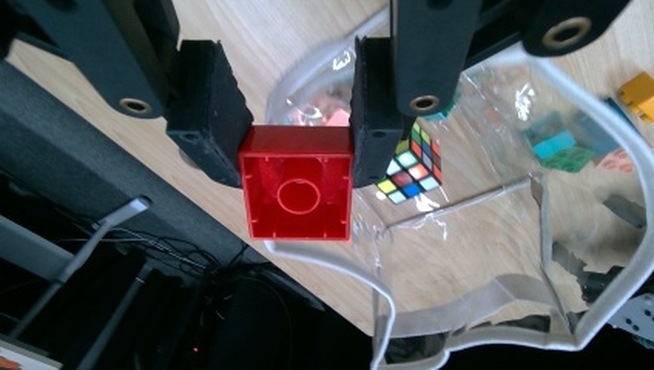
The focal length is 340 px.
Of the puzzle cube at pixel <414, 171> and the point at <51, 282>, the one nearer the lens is the puzzle cube at pixel <414, 171>.
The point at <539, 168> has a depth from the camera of 36 cm.
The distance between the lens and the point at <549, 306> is 24 cm.
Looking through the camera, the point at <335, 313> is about 175 cm away.
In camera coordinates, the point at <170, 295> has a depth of 209 cm.
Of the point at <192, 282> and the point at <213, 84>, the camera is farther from the point at <192, 282>.
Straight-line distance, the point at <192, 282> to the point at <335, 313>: 100 cm.
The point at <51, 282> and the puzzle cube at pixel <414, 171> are 186 cm apart.
